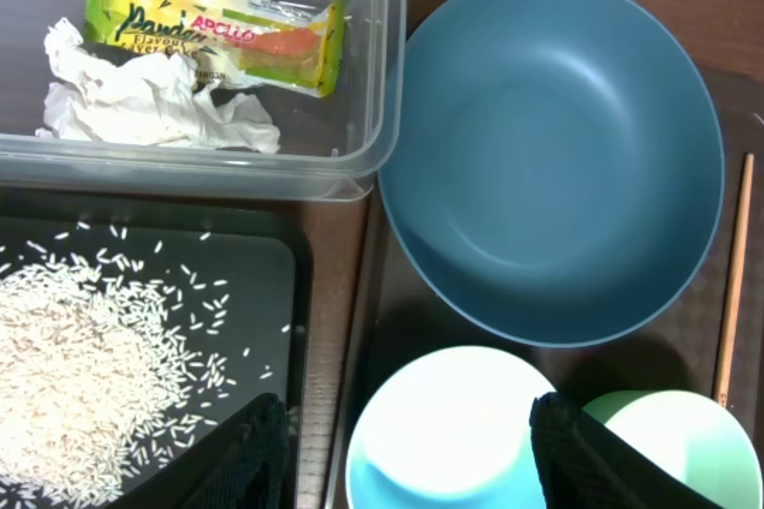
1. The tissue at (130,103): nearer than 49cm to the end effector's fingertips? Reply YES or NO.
YES
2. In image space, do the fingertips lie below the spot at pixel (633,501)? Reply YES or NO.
NO
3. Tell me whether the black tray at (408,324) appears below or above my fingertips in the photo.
above
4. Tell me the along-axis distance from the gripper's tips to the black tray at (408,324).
15.7cm
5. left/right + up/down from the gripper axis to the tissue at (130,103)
left by 12.9cm; up by 4.2cm
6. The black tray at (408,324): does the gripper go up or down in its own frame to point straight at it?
down
